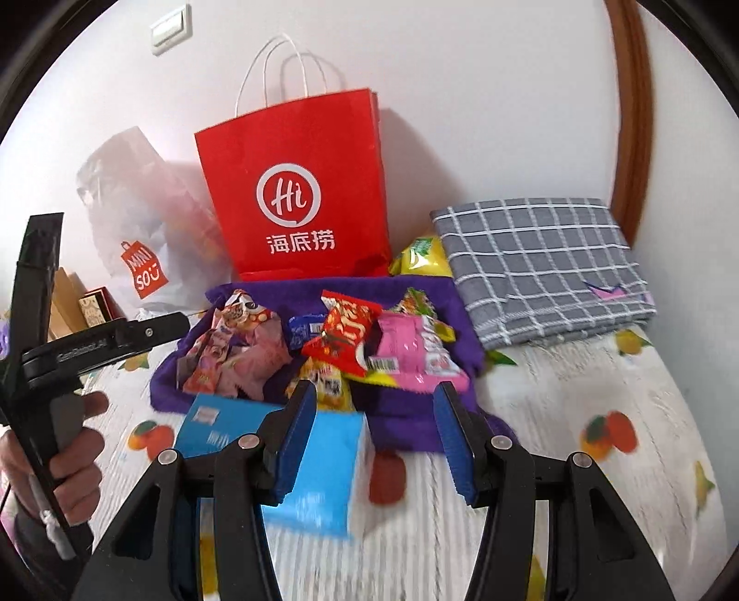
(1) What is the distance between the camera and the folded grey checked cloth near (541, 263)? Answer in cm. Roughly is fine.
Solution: 34
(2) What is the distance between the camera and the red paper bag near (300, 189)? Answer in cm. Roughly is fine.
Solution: 31
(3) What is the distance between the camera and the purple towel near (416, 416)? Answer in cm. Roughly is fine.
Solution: 22
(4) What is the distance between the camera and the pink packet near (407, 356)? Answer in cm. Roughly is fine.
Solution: 23
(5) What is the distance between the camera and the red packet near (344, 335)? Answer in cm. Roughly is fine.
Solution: 23
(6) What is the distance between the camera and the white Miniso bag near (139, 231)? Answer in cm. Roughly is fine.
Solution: 28
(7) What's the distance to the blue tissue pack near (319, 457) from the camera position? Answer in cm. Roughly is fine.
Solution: 16
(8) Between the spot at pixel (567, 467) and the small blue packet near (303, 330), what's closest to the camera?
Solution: spot at pixel (567, 467)
